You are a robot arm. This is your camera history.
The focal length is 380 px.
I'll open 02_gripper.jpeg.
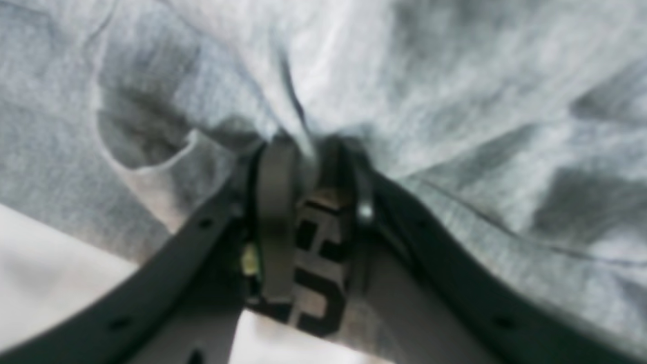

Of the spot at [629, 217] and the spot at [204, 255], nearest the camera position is the spot at [204, 255].
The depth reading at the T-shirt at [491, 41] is 99 millimeters.
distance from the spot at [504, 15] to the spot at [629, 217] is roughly 66 millimeters
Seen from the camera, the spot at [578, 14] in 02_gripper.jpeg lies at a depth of 96 millimeters.
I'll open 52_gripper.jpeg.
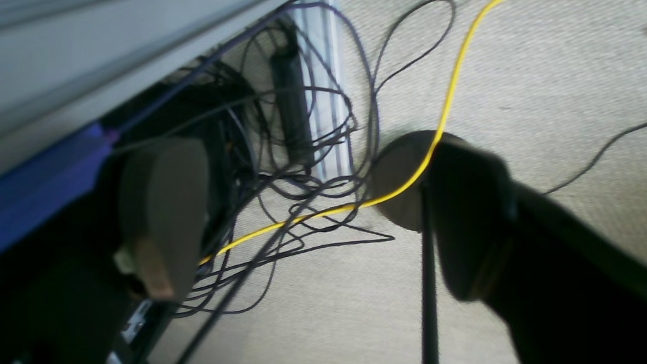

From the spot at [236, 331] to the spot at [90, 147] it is 1153 millimeters.
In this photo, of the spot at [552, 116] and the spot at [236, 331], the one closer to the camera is the spot at [552, 116].
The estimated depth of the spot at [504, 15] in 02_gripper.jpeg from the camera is 97 millimeters.
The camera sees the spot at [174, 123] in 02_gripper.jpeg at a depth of 118 millimeters.
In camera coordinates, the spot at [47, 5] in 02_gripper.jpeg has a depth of 114 millimeters.
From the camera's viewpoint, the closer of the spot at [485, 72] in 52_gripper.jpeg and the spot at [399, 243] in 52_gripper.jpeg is the spot at [485, 72] in 52_gripper.jpeg.
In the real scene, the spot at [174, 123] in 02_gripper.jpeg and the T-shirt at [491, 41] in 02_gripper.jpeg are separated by 94 millimeters, point to point.
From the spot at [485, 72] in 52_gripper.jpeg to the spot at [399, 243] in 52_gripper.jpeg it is 398 millimeters.
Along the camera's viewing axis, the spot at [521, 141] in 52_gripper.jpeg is 647 millimeters out.
